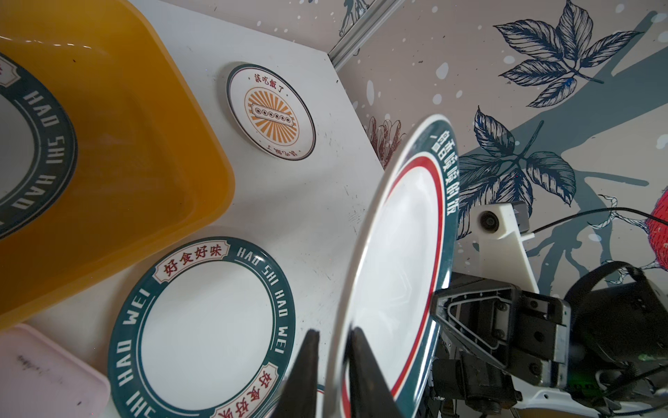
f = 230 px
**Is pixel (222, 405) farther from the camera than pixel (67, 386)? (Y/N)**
Y

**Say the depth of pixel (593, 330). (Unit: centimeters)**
21.2 centimetres

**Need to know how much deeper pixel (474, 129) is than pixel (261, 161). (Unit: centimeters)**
20.5 centimetres

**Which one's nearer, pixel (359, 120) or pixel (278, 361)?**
Pixel (278, 361)

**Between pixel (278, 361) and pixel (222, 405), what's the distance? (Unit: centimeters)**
6.5 centimetres

